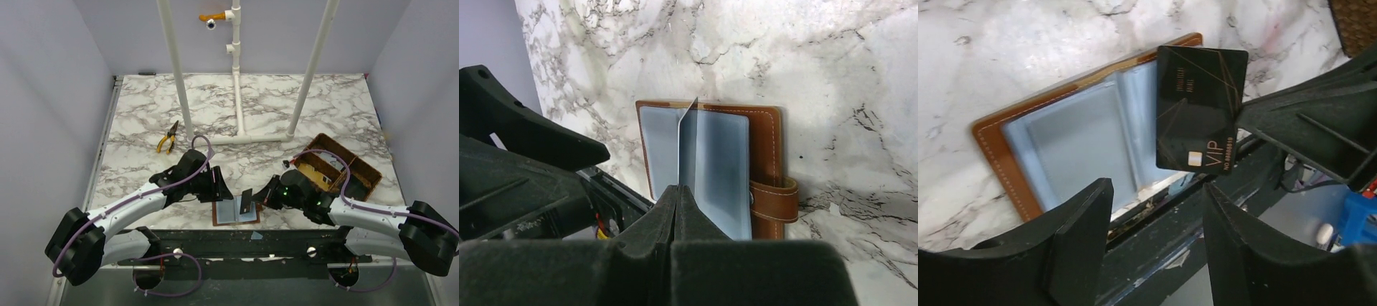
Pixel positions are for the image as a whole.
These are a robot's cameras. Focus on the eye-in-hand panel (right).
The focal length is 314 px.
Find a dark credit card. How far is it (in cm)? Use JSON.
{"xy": [1198, 107], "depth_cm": 19.7}
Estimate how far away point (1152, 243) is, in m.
0.297
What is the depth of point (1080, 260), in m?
0.100
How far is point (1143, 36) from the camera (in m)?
0.197
